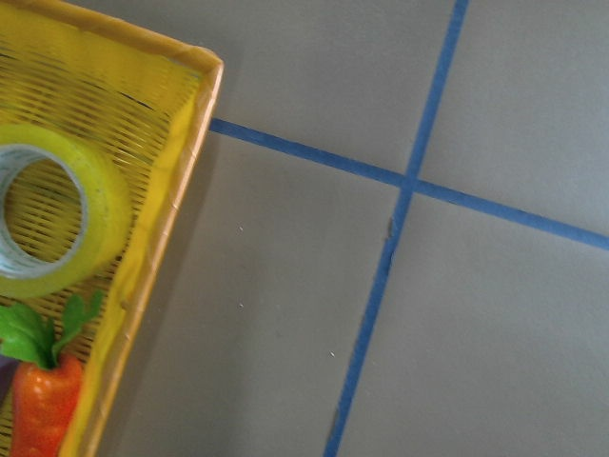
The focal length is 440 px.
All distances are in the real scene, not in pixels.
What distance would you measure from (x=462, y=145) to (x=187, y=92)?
0.205m

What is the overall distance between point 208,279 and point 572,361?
0.286 m

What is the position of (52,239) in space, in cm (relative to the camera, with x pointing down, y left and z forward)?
(0.9, 18.8, 32.6)

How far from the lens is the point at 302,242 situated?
0.332 meters

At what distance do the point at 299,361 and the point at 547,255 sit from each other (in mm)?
207

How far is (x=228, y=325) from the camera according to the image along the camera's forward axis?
1.087 ft

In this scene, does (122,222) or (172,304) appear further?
(172,304)

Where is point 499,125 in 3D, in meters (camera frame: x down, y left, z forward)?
(-0.078, -0.148, 0.337)

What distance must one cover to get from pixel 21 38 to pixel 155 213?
15.7cm

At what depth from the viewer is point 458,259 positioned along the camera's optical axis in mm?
337

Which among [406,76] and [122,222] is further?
[406,76]

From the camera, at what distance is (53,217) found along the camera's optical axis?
0.325 metres

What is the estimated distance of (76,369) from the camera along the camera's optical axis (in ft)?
0.968

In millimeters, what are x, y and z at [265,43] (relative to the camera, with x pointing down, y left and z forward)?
(-139, 31, 332)

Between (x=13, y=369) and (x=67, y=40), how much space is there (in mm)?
225

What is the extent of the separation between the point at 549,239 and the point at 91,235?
32.9 centimetres

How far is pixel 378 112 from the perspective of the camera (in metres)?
0.334

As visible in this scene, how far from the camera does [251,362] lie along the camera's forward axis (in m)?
0.332

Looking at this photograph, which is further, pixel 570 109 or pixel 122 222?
pixel 570 109

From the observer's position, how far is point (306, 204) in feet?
1.090

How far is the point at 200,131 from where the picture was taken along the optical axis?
0.882 ft
